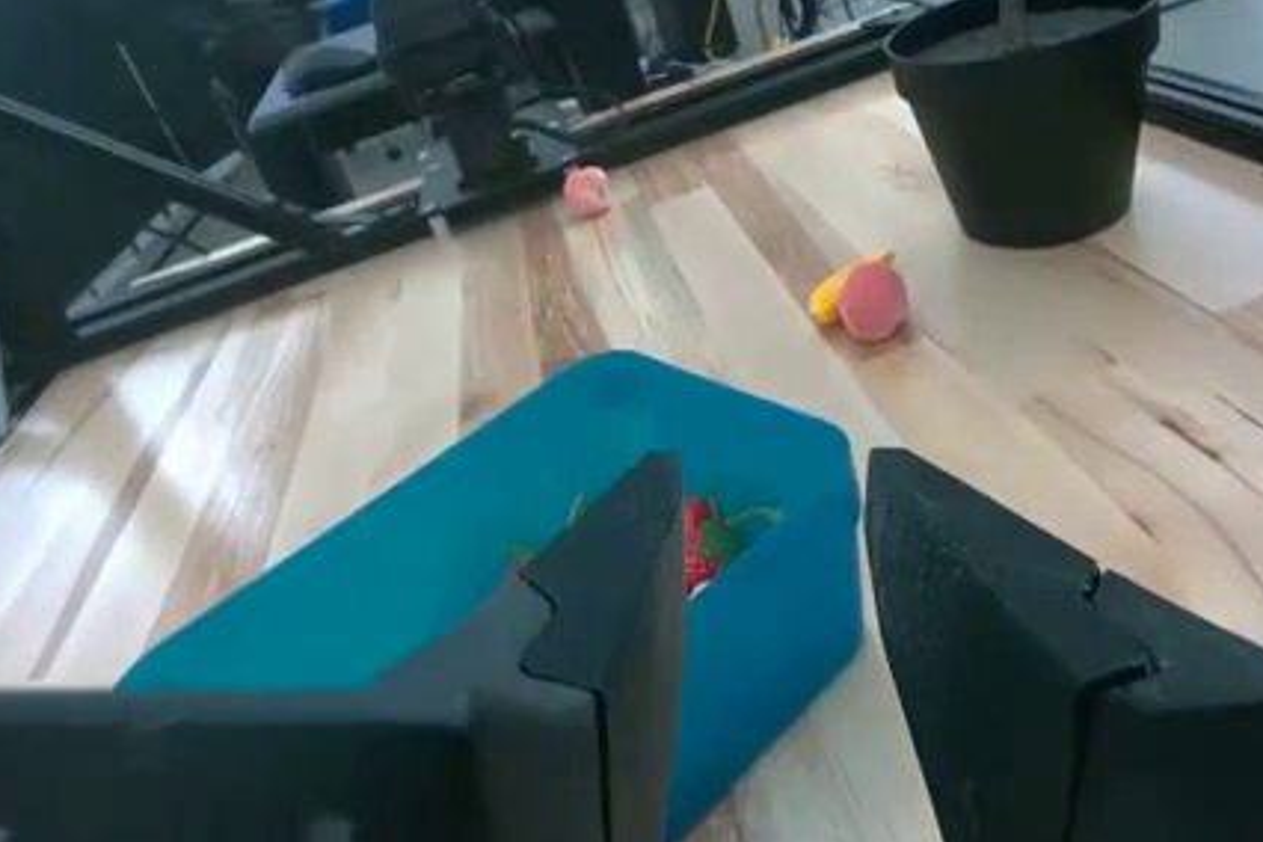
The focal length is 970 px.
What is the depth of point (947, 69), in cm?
41.2
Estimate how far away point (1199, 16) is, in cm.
301.9
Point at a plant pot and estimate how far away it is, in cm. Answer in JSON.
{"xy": [1027, 111], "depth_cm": 41.0}
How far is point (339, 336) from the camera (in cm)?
61.3
